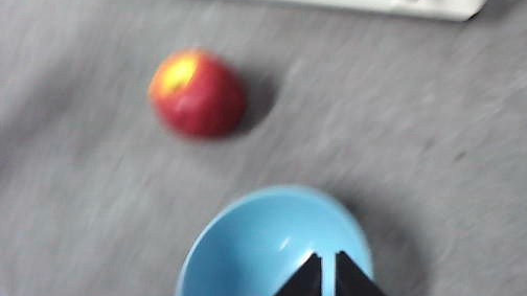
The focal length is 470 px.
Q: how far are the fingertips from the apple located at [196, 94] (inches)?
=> 10.5 in
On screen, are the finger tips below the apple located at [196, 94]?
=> yes
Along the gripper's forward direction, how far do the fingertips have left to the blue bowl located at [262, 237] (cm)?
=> 17.4 cm
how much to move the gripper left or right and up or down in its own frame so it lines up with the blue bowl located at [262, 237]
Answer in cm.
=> 4.4 cm to the left, then 9.8 cm down
